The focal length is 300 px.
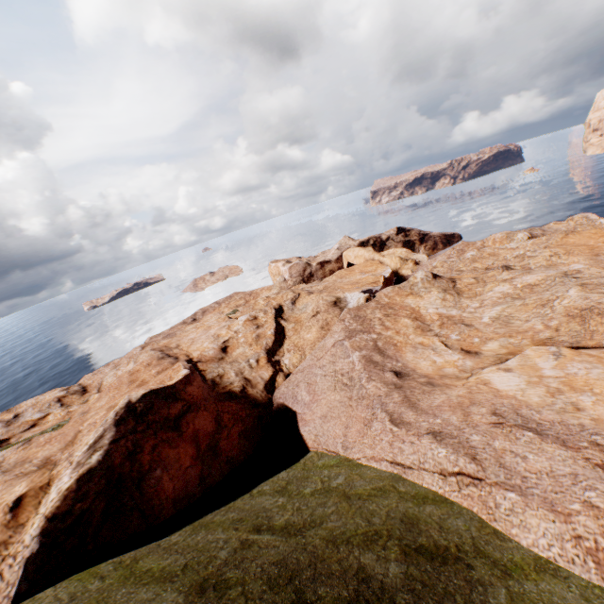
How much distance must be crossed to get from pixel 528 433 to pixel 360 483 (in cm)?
896

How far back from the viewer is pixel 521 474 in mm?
13594

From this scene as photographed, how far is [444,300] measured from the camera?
113ft

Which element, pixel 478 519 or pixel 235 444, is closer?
pixel 478 519

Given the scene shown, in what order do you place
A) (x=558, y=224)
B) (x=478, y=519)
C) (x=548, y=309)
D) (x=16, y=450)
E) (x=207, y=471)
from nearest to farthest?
(x=478, y=519)
(x=207, y=471)
(x=16, y=450)
(x=548, y=309)
(x=558, y=224)

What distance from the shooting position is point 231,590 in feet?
30.6

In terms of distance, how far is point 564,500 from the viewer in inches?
473

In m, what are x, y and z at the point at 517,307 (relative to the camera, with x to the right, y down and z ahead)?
(19.65, 0.47, 27.52)

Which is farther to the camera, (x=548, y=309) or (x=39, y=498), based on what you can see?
(x=548, y=309)

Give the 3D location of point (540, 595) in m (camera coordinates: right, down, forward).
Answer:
(7.90, 9.71, 10.01)

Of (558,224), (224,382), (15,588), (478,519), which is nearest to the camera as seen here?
(15,588)

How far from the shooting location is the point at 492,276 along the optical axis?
119 ft

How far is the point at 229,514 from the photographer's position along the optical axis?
14.5 m

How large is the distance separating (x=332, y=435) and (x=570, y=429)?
13.7 meters

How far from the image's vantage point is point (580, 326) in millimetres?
22000

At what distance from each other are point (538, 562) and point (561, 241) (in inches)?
1450

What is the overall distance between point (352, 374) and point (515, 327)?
47.0 feet

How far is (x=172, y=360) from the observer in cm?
3534

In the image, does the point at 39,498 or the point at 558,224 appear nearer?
the point at 39,498

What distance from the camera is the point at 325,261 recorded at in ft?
243

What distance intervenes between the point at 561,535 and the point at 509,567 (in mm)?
2365

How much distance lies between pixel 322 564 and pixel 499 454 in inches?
397

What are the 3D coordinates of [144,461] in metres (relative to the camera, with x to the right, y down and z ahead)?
(-8.52, 8.62, 16.38)
